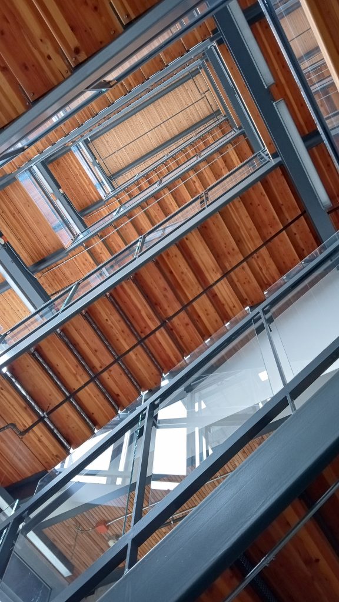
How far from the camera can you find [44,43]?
4230 mm

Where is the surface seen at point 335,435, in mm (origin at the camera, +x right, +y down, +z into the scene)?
(988, 803, 3092)

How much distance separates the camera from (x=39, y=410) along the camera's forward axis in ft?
25.7

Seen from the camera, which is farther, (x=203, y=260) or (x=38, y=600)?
(x=203, y=260)

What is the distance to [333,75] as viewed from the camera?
4.16m

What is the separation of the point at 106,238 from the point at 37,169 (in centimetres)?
225

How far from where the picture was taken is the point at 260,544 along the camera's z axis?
2.98 meters

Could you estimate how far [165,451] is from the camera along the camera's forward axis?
426 cm

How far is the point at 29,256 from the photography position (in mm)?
12414

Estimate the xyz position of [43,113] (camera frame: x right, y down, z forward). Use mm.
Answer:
(-1067, -1592, 4418)

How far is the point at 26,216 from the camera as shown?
40.1 ft

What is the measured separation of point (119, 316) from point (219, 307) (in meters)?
1.90

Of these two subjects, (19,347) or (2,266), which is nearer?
(19,347)

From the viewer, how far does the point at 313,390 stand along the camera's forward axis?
11.7 ft

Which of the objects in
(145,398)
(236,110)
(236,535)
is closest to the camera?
(236,535)

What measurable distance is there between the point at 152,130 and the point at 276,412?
482 inches

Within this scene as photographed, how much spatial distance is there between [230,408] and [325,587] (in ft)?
4.75

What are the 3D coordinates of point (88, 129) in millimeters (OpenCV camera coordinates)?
(-1882, -3990, 12102)

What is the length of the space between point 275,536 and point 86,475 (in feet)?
8.19

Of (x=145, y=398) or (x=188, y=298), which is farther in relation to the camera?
(x=188, y=298)

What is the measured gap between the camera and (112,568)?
3.23 metres

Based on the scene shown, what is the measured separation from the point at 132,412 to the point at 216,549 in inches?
123

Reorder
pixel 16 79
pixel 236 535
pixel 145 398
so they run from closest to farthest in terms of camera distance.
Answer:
pixel 236 535, pixel 16 79, pixel 145 398
